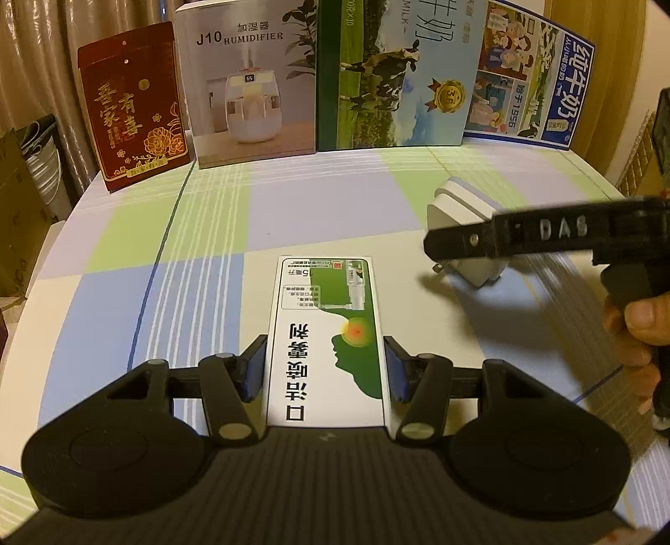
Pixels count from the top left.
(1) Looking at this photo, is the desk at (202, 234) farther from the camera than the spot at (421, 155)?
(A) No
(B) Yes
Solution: A
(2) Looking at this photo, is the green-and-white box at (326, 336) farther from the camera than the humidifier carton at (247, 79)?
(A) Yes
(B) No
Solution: B
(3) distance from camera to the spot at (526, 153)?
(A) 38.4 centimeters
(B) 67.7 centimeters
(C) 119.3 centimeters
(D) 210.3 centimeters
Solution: A
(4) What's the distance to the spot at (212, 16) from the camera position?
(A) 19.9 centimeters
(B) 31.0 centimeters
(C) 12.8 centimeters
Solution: A
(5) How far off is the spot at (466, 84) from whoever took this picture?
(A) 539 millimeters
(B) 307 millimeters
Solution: B
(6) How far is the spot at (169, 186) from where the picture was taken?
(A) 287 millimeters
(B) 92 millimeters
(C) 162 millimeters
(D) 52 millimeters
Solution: A
